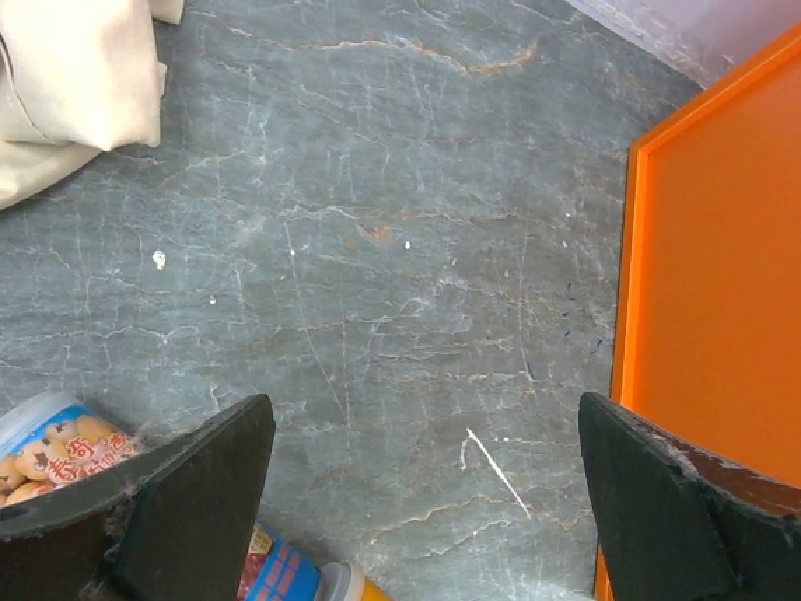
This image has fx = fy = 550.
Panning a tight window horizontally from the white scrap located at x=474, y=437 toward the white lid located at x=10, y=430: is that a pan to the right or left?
left
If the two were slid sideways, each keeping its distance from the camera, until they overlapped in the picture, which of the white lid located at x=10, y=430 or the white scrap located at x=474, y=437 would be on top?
the white lid
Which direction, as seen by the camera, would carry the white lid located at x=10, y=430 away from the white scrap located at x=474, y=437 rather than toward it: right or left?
left
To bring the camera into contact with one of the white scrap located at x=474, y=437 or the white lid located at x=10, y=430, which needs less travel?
the white lid
